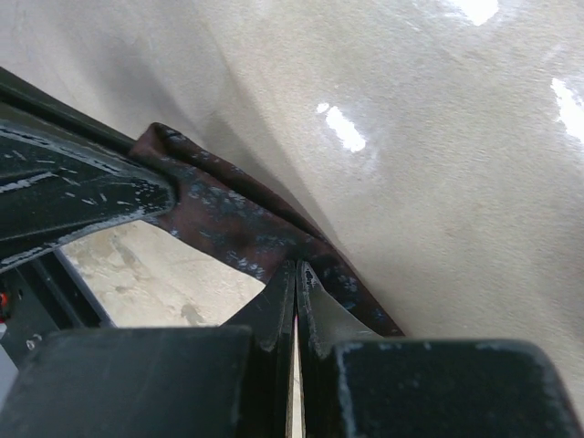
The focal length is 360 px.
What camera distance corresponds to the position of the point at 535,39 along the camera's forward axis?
0.336 ft

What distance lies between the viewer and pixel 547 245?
11.5 cm

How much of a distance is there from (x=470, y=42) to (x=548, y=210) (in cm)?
5.8

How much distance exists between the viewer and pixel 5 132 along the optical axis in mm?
89

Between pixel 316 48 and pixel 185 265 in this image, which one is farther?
pixel 185 265

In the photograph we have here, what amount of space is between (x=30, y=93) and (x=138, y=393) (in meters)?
0.109

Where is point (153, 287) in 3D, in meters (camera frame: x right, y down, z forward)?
(-0.087, 0.038, 0.213)

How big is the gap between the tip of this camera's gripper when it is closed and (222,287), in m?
0.056

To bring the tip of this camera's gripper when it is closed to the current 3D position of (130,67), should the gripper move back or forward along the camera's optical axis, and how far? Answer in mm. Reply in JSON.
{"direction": "forward", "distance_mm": 25}

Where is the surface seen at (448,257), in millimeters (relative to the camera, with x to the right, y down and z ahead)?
(54, 12, 130)

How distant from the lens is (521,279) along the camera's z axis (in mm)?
121

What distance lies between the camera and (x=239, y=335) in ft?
0.113

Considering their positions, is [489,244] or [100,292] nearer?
[489,244]

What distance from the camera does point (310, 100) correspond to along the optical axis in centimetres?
13.8

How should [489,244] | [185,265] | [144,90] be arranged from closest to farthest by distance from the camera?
[489,244] → [144,90] → [185,265]

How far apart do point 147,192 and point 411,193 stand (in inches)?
3.63

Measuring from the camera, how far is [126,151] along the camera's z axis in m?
0.117

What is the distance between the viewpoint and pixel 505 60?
0.107m

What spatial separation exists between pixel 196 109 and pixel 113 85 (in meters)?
0.055

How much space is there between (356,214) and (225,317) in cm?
9.5

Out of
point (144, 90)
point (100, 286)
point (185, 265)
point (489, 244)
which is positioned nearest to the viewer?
point (489, 244)

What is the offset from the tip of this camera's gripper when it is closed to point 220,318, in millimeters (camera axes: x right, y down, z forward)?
(-41, 33, 45)

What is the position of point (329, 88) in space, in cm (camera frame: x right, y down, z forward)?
(1.1, -5.1, 13.3)

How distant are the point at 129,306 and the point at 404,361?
234 millimetres

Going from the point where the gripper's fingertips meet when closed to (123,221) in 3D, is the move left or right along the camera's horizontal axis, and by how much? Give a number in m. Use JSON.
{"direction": "left", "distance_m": 0.059}

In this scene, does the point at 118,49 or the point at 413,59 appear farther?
the point at 118,49

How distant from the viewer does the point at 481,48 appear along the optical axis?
10.9cm
